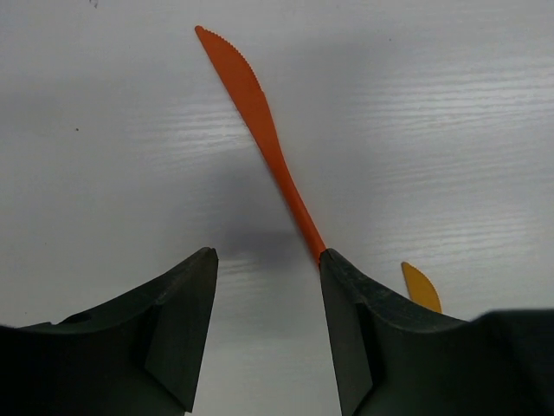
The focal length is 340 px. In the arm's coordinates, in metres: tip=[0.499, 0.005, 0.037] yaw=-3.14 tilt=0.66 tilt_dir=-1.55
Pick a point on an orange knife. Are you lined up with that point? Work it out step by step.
Orange knife: pixel (260, 121)
Spot straight below the gripper: (268, 236)
Gap right in the picture ≈ -0.003 m
Gap up in the picture ≈ 0.055 m
Picture right, in the arm's axes = (cos(yaw), sin(yaw)) = (cos(-3.14), sin(-3.14)) = (-1.000, -0.002)
Picture up, in the arm's axes = (-sin(yaw), cos(yaw)) = (0.002, -1.000)
Move = gap right * picture right + gap up * picture up = -0.003 * (-1.000, -0.002) + 0.055 * (0.002, -1.000) = (0.003, -0.055) m
Goal = tip + move = (0.499, 0.005) + (0.003, -0.055) = (0.502, -0.050) m
Distance to move = sqrt(0.003^2 + (-0.055)^2) = 0.055 m
Lined up (within 0.02 m)? 0.055 >= 0.02, so no
